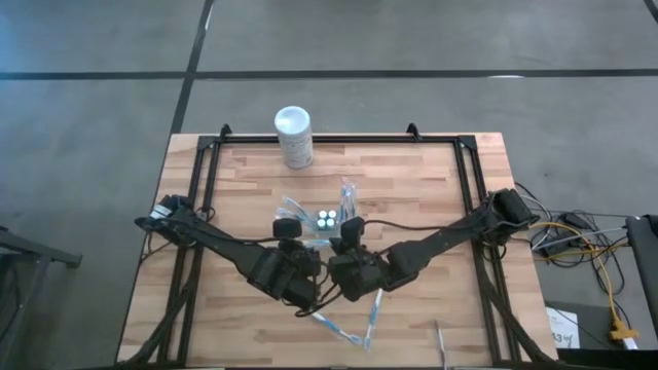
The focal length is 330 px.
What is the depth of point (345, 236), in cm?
75.7
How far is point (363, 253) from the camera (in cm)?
76.0
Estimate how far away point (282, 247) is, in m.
0.762
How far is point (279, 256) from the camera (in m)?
0.607
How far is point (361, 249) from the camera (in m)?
0.775
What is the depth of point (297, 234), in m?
0.742
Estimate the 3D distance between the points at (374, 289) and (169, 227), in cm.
42.0
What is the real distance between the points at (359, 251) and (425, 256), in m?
0.165
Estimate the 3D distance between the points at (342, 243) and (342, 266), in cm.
6.7
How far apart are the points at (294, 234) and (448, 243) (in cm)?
32.7
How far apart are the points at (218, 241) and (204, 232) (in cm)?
3.2
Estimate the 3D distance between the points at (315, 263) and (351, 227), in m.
0.115
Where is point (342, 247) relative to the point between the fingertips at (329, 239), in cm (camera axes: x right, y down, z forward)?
3.2, 0.5, -7.2
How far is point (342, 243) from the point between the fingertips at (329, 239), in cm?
8.3
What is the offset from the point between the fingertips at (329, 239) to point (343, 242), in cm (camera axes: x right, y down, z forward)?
3.4, -0.8, -7.7
